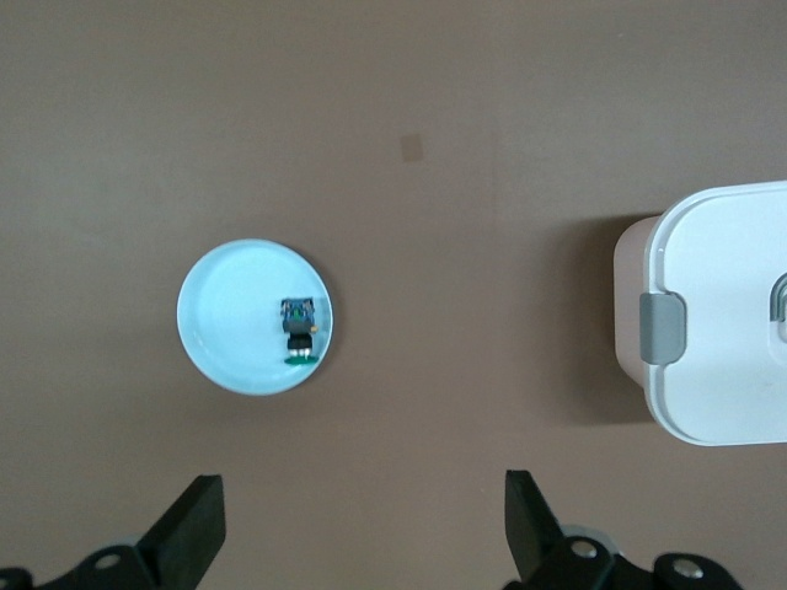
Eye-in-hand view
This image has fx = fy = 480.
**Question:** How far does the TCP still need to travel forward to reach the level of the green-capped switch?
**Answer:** 0.389 m.

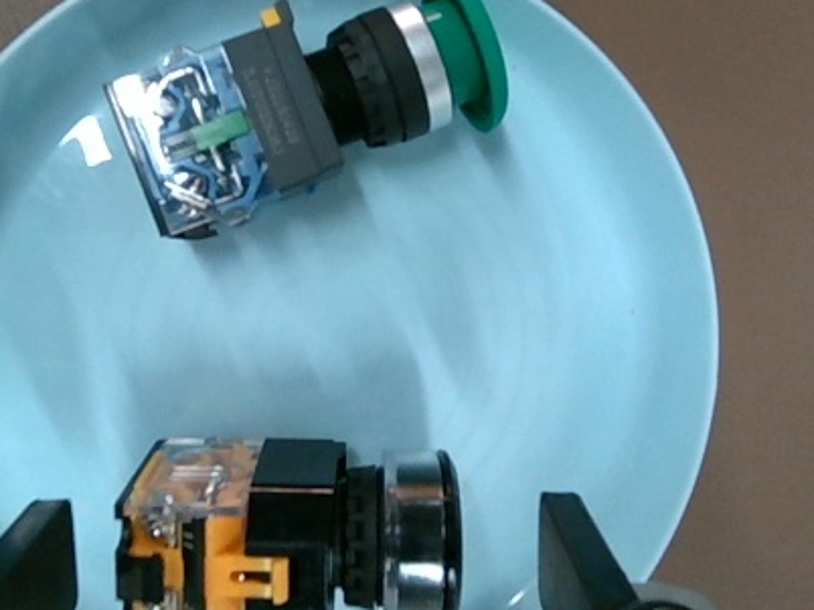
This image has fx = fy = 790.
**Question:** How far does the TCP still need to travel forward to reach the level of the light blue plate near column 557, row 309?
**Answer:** 0.034 m.

